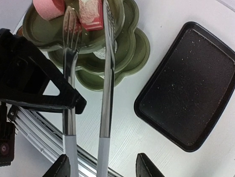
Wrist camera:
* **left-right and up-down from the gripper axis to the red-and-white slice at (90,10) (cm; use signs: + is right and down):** (-2, -10)
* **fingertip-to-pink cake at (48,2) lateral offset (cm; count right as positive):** -8
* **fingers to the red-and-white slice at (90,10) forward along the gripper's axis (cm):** 14
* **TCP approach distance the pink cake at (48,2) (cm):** 16
